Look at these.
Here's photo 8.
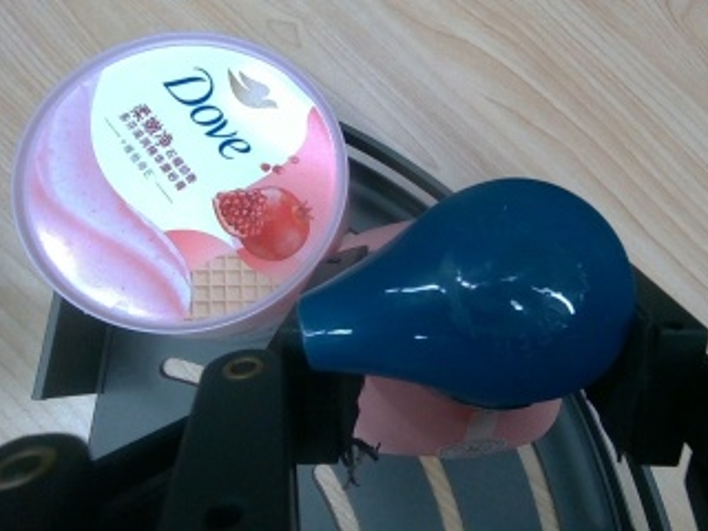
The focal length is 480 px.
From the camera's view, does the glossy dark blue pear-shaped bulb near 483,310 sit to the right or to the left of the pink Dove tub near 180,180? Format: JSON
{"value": "right"}
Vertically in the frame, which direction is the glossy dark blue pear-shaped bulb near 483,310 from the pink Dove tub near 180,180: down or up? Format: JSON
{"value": "down"}
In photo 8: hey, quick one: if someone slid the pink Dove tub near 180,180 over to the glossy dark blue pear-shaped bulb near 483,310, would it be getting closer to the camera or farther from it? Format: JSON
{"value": "closer"}
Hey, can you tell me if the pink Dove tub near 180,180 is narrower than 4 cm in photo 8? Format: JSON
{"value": false}
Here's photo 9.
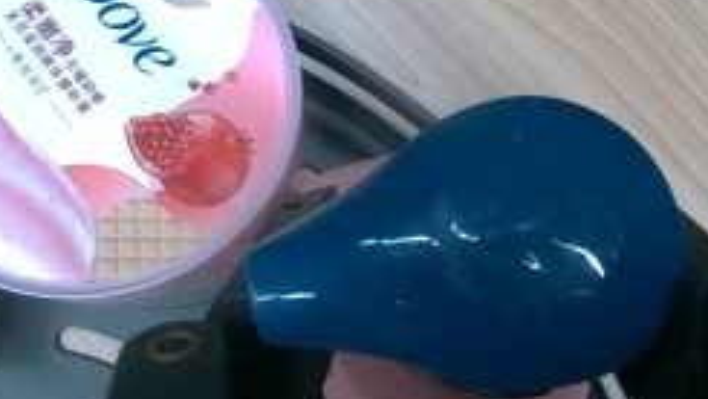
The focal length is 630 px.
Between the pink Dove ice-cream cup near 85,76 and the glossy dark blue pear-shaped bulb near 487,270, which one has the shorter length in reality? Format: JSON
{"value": "glossy dark blue pear-shaped bulb"}
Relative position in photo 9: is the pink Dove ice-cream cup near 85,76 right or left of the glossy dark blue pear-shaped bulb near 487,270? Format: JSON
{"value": "left"}
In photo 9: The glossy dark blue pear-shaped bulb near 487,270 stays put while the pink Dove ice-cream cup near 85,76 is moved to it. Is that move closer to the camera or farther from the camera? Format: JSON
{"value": "closer"}
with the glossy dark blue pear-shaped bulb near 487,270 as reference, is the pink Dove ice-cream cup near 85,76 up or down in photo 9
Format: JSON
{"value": "up"}
